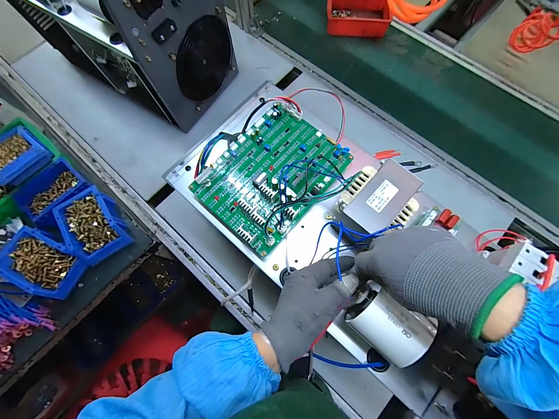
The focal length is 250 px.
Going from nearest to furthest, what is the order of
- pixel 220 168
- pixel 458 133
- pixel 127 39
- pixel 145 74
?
pixel 220 168 → pixel 127 39 → pixel 145 74 → pixel 458 133

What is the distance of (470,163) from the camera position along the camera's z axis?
68.5cm

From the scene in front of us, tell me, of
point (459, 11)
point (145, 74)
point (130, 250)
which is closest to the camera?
point (145, 74)

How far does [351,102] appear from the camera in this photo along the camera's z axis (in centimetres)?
73.5

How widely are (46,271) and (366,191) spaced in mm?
659

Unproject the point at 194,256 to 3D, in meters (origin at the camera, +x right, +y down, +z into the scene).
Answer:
(-0.211, 0.116, 0.626)

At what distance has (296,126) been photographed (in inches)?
16.24

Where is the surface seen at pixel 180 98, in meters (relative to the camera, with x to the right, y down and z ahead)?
(-0.249, -0.280, 0.630)

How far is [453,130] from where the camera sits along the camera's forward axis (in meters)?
0.689

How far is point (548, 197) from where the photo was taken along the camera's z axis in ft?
2.119

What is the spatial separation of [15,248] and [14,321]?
6.16 inches

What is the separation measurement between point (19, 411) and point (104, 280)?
592 millimetres

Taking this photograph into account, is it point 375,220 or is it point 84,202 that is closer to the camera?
point 375,220

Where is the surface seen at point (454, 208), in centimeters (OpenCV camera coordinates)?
(46.6, -0.1, 66.6)

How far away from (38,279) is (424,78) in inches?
43.46

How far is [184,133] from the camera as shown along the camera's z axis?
2.350ft

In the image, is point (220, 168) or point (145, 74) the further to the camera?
point (145, 74)

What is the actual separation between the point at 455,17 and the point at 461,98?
84.3 centimetres

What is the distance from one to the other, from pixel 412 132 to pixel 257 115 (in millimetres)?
508

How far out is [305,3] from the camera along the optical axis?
2.822 ft

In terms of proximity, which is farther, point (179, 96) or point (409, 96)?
point (409, 96)

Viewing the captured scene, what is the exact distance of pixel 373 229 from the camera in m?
0.298

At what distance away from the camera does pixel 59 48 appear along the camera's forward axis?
0.746m
